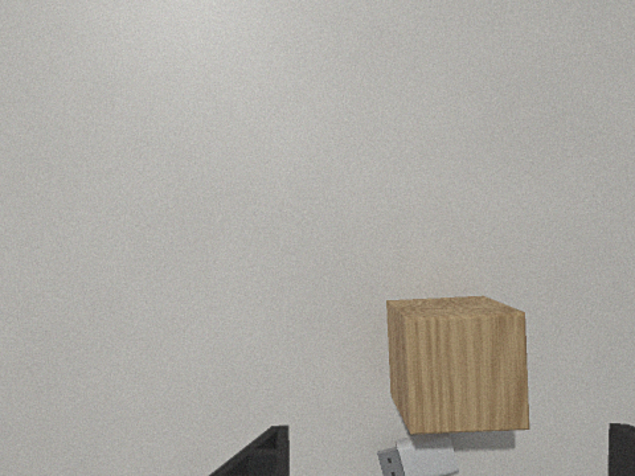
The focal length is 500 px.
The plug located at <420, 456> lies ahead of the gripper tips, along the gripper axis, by 108 mm.
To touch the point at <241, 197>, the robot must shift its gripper 53 mm left, 55 mm up and 121 mm forward.
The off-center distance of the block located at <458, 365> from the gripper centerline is 28 mm right.
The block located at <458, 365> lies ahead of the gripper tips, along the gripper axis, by 76 mm.
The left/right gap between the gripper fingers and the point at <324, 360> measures 16 mm left.
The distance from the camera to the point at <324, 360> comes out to 220 mm.
